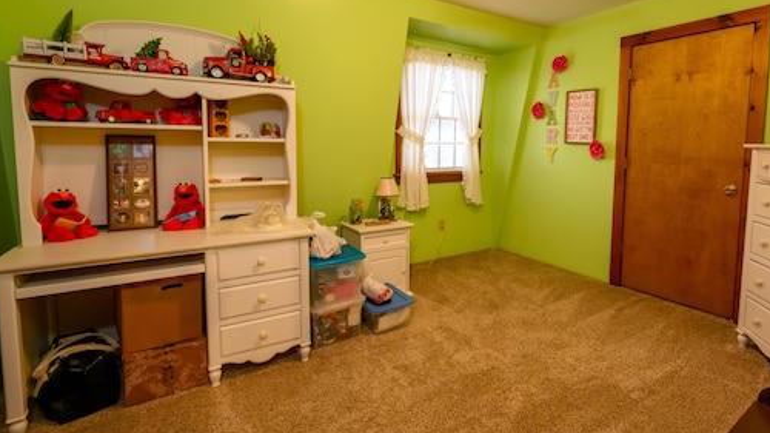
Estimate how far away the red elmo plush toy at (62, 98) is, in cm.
188.0
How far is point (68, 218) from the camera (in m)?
1.883
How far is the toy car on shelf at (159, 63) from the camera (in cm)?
202.3
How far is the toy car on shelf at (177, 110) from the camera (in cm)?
218.8
